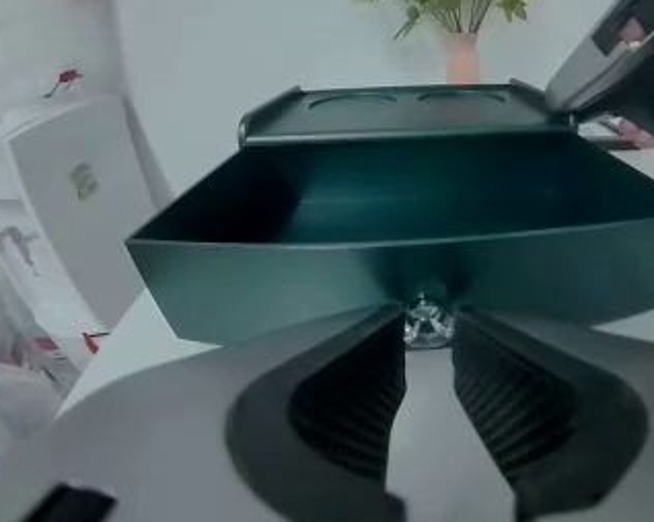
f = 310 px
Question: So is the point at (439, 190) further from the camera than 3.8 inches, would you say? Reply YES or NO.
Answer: YES.

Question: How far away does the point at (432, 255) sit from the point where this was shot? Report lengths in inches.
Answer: 4.5 inches.

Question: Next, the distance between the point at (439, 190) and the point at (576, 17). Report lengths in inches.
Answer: 19.3 inches.

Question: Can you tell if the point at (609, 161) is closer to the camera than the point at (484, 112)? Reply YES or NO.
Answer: YES.

